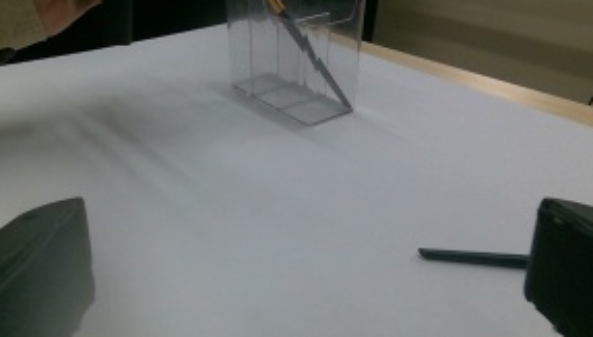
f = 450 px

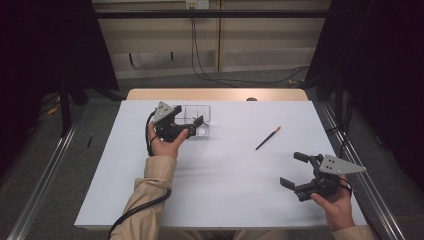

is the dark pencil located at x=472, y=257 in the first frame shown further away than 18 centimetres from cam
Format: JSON {"answer": true}
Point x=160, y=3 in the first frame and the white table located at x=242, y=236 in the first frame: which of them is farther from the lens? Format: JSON {"answer": "point x=160, y=3 in the first frame"}
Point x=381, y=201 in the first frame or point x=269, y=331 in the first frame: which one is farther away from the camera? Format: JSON {"answer": "point x=381, y=201 in the first frame"}
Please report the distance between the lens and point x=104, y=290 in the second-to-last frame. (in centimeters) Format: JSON {"answer_cm": 22.5}
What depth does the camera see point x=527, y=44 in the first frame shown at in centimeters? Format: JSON {"answer_cm": 142.9}
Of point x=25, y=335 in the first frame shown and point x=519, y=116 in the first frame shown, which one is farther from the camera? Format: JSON {"answer": "point x=519, y=116 in the first frame shown"}
